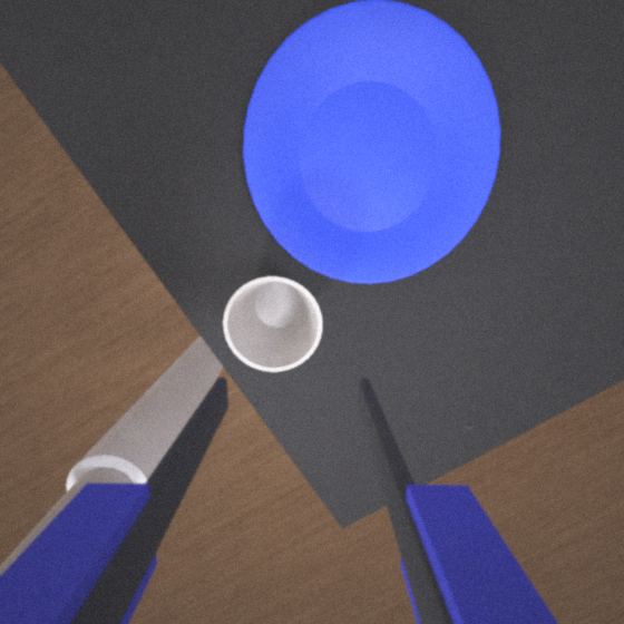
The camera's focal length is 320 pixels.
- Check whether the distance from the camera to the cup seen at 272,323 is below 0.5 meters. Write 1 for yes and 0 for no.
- 1
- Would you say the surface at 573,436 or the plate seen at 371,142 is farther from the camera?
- The surface at 573,436, it's more distant.
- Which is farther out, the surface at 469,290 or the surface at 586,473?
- the surface at 586,473
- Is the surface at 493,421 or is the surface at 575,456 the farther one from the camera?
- Farther: the surface at 575,456
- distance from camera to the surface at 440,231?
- Depth: 0.307 meters.
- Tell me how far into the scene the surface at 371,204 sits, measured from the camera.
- Close to 0.310 meters.
